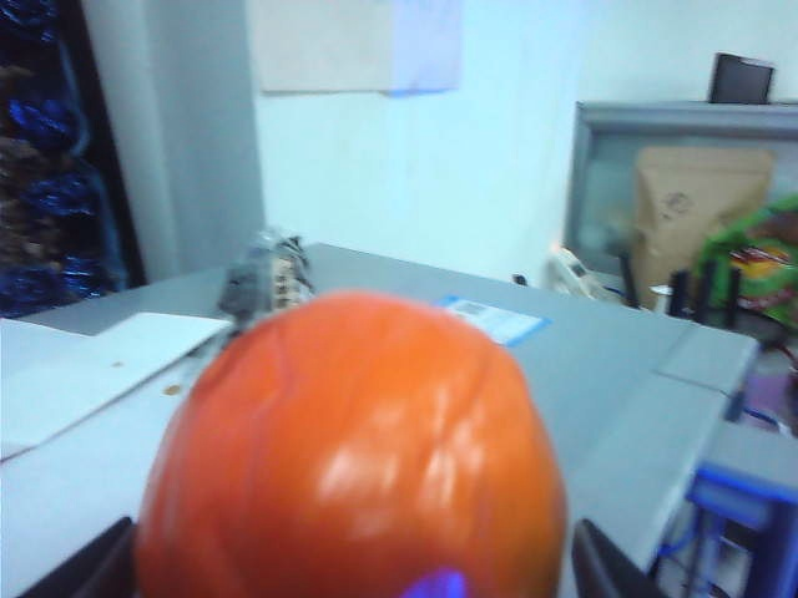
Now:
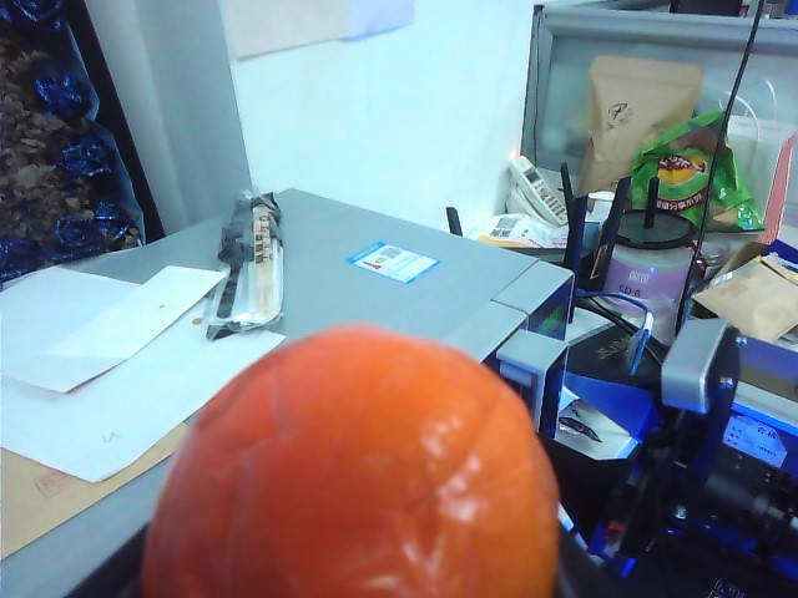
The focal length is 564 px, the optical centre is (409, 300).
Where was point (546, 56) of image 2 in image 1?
[585, 152]
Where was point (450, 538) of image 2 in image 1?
moved
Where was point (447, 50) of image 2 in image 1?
[492, 124]
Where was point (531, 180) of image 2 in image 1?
[577, 273]
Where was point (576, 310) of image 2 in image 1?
hidden
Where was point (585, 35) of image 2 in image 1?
[627, 130]
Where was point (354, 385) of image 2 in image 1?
moved
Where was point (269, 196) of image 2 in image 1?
[293, 240]
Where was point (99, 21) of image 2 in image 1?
[105, 59]
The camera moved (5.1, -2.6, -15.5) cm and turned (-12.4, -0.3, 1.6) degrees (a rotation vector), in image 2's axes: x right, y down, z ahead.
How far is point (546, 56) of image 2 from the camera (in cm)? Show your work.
Same point in image 1: (585, 152)
Lens distortion: small
Without the rotation = (585, 152) rotated by (12.4, 0.3, -1.6) degrees = (597, 5)
Disparity in x = 597 - 546 = 51 px
Pixels from centre = 597 - 409 = 188 px
Depth = (focal length * move right - pixels from centre * move ahead) / disparity = (564 * 5.1 - 188 * (-15.5)) / 51 = (2876.4 - (-2914)) / 51 = 5790.4 / 51 = 113.5 cm
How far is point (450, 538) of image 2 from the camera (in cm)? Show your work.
Same point in image 1: it moved, so can't triangulate
Depth ~ 7.5 cm
